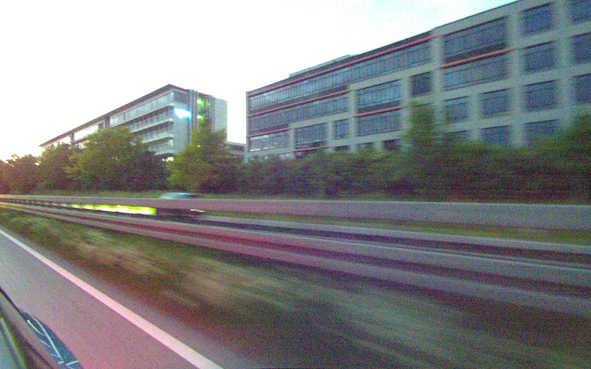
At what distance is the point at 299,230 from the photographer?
11.6 m

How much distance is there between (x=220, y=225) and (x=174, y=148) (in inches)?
2325

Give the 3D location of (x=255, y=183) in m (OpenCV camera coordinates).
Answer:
(-4.13, 0.02, 36.38)

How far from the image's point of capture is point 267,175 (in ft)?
119

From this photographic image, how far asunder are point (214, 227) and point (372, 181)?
18.5 metres

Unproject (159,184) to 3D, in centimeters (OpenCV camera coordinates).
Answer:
(-2208, 10, 5165)

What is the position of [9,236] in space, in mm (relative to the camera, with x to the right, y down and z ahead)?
(-9070, 1678, 9902)

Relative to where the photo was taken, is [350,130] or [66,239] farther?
[350,130]

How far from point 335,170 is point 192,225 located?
1935cm

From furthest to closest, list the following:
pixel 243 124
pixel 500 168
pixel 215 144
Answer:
pixel 243 124 → pixel 215 144 → pixel 500 168

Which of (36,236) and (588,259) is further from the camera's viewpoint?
(36,236)

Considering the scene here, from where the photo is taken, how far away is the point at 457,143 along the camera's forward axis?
20694mm

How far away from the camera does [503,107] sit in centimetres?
3355

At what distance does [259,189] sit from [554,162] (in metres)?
26.1

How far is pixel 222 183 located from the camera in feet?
133

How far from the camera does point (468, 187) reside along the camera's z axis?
72.9 feet

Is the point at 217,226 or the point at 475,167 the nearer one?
the point at 217,226

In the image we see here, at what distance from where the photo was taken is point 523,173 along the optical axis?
2063 cm

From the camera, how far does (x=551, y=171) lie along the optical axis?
1939 centimetres

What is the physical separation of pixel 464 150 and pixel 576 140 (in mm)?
7464

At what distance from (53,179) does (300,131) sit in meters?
67.7

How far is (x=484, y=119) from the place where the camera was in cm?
2991

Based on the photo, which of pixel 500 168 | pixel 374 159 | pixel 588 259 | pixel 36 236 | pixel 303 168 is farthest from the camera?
pixel 303 168
